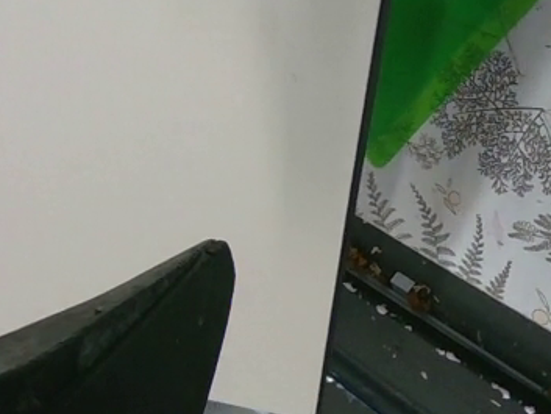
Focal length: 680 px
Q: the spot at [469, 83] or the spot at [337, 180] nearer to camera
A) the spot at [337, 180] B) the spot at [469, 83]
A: A
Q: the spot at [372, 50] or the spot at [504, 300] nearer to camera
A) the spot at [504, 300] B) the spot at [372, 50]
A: B
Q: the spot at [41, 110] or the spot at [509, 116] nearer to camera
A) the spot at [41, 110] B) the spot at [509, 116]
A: A
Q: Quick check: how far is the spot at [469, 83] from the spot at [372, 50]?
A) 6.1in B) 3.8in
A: A
